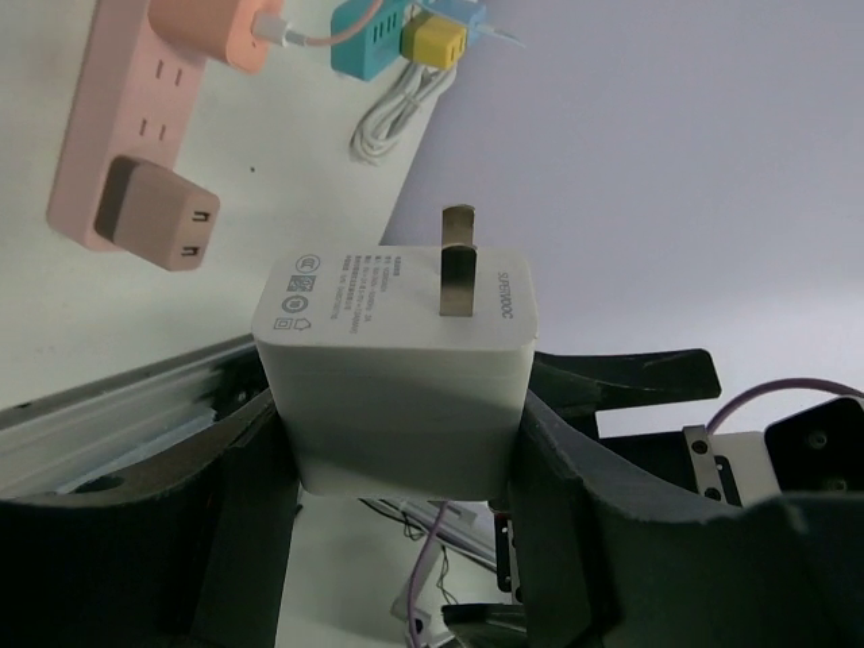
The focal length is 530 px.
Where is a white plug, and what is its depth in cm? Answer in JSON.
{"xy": [400, 394], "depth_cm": 10.4}
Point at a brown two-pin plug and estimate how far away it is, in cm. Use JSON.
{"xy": [157, 215], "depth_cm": 24.2}
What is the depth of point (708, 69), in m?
0.681
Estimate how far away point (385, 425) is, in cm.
11.1
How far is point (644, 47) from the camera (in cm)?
69.6
